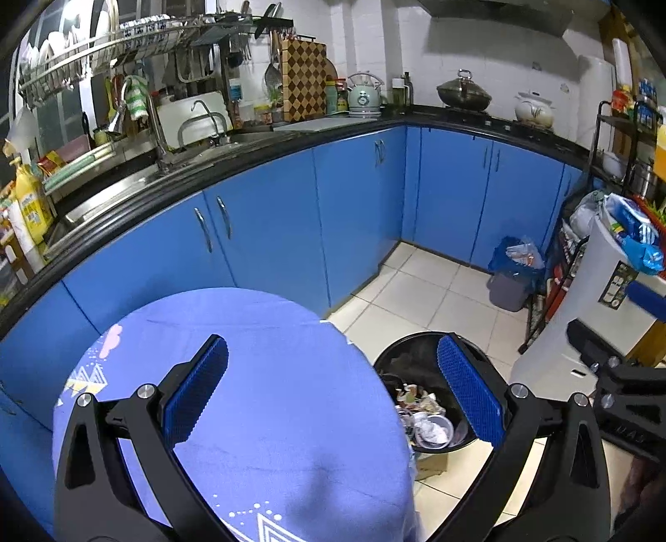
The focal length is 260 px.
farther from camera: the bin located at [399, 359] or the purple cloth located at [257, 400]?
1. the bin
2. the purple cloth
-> 1
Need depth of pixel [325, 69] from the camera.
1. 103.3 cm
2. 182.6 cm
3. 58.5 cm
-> 1
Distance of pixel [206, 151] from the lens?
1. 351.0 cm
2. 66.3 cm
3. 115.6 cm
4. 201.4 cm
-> 2
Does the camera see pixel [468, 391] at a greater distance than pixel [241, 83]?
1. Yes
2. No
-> 2
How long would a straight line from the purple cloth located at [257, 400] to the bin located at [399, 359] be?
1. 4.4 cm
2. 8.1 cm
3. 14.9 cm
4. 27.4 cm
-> 4
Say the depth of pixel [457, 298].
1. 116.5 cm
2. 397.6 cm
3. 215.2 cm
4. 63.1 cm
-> 1
